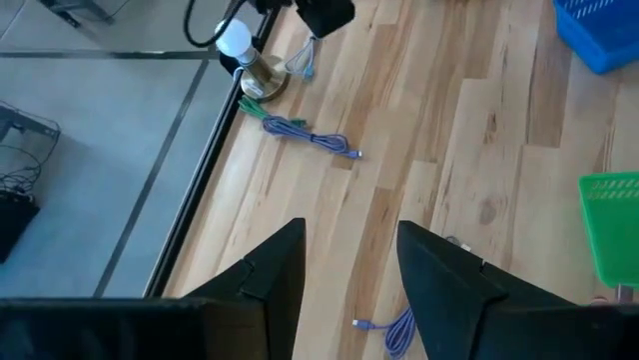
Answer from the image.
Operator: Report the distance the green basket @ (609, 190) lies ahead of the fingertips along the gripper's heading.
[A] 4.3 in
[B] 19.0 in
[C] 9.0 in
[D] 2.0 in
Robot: [C]
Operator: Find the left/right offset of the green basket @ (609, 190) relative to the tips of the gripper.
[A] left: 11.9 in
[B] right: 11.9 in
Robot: [B]
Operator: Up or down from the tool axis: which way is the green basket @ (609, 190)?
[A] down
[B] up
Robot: [A]
